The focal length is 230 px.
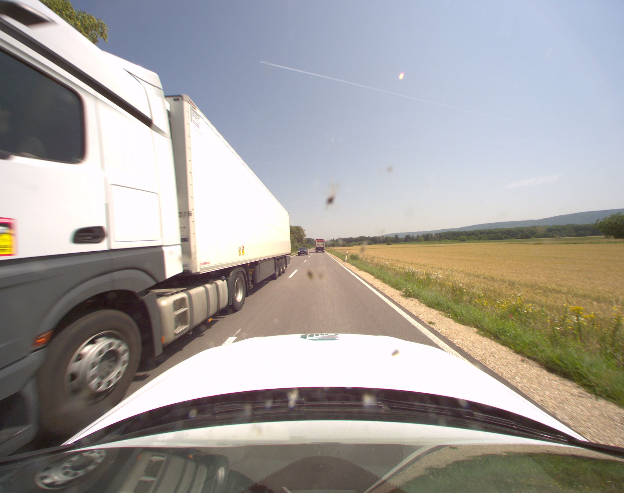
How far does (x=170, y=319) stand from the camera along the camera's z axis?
309 centimetres

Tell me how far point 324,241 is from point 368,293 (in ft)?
178

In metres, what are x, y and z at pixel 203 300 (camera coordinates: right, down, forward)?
(-1.98, 0.95, 4.09)

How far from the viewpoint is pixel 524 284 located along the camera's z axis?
28.9 ft

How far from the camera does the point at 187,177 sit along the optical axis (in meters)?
3.81

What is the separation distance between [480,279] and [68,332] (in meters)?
11.9

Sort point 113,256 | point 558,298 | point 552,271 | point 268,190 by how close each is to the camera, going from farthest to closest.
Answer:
1. point 552,271
2. point 268,190
3. point 558,298
4. point 113,256

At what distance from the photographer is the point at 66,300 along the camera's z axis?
208cm

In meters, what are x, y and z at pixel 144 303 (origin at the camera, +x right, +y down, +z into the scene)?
(-1.93, 0.65, 2.62)

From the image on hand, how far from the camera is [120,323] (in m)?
2.32

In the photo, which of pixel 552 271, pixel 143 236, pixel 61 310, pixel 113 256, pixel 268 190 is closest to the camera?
pixel 61 310

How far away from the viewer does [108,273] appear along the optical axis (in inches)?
90.0

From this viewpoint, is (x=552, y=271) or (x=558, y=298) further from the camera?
(x=552, y=271)

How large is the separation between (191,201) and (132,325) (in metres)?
2.07

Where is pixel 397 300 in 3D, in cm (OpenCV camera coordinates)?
(229, 155, 660)

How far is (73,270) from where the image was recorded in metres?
2.09

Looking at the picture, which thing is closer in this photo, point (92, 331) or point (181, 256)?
point (92, 331)

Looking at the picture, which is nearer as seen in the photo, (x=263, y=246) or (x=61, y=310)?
(x=61, y=310)

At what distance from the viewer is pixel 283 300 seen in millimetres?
6732

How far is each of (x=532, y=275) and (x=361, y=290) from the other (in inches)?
333

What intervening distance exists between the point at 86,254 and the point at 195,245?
5.77 feet

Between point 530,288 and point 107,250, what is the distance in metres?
10.6

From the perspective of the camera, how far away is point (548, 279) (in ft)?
28.6
